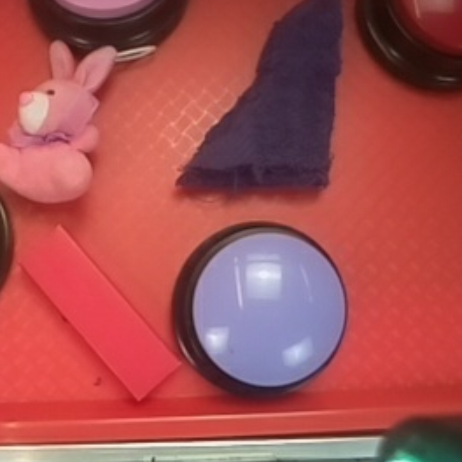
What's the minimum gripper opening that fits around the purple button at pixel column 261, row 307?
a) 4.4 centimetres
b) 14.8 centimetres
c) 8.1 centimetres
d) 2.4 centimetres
c
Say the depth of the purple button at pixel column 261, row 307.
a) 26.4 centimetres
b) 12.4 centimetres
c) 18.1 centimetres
a
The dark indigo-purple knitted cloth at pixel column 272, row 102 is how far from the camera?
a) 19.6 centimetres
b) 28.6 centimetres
b
